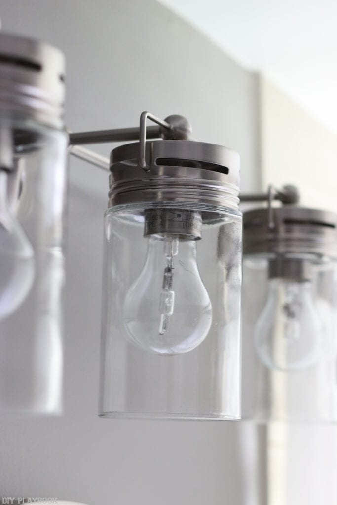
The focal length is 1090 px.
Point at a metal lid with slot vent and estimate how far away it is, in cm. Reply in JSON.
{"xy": [175, 174], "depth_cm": 72.2}
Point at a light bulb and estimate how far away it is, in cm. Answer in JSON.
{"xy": [168, 298], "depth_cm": 72.5}
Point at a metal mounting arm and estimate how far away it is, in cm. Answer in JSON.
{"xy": [127, 135], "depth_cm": 77.1}
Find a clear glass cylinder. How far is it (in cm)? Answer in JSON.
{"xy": [171, 312], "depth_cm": 72.3}
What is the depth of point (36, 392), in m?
0.65
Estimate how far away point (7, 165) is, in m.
0.64
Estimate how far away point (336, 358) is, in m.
1.00
